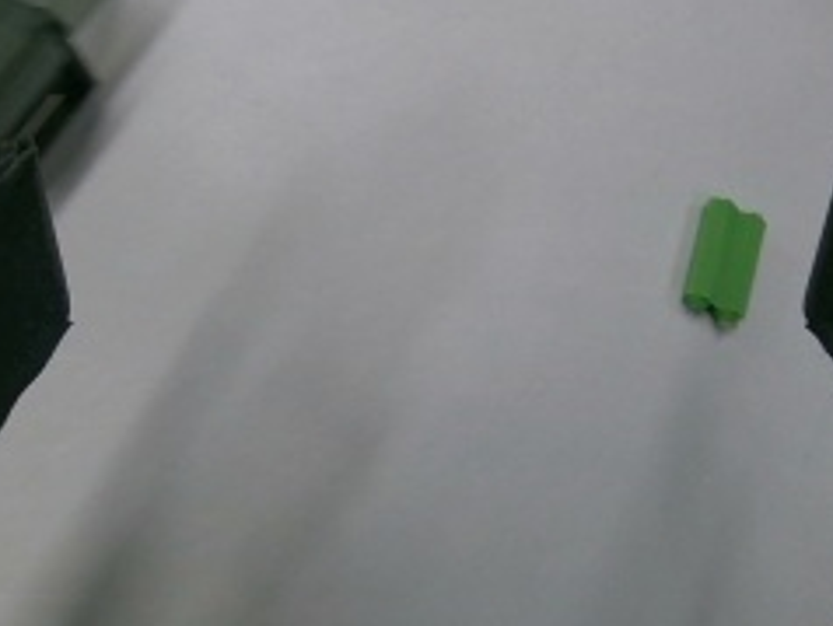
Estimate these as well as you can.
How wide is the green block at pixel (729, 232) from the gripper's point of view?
Probably around 0.013 meters.
